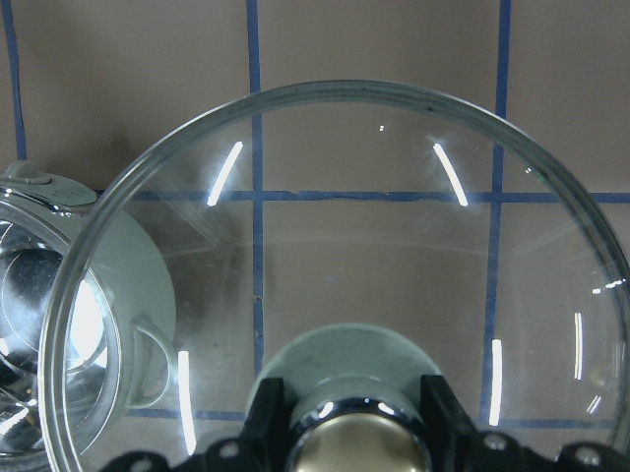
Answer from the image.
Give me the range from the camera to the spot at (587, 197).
Roughly 179 mm

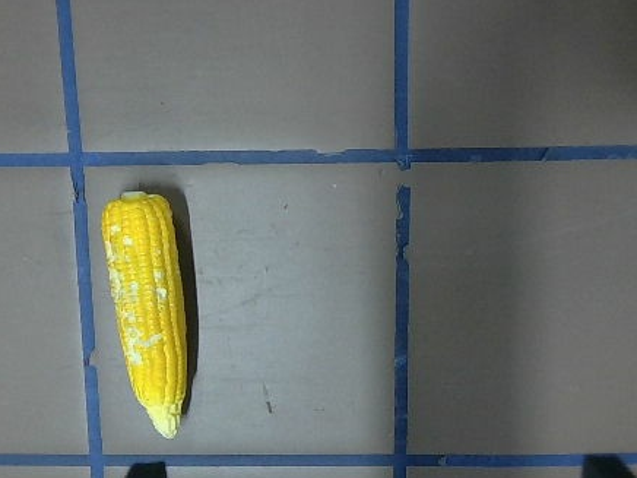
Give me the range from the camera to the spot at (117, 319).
Roughly 478 mm

